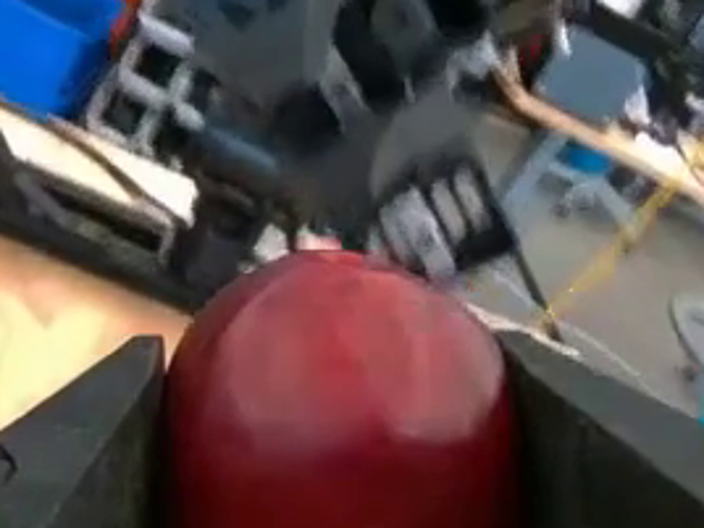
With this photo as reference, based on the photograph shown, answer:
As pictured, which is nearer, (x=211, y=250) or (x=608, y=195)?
(x=211, y=250)

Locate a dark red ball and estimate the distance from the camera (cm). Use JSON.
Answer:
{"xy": [332, 442], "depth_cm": 8.6}

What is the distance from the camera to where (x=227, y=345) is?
0.303 ft

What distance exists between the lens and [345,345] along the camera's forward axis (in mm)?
91

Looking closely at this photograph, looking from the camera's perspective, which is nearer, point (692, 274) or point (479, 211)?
point (479, 211)

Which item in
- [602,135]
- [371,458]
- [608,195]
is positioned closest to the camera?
[371,458]

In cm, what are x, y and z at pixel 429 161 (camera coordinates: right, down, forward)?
(2.3, -3.3, 27.4)

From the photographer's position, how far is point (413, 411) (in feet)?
0.290

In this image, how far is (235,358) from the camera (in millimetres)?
91

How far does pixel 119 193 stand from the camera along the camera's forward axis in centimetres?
62.5

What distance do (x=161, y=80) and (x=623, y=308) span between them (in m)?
1.913

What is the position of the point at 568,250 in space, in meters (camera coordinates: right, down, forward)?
(0.831, -0.056, 3.470)

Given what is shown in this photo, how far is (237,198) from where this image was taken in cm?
54.2

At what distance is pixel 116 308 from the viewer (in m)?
0.533

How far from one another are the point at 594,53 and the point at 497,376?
84.58 inches

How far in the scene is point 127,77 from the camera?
213.9 cm

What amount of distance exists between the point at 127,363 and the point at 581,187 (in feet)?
13.162

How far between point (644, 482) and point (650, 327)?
10.854ft
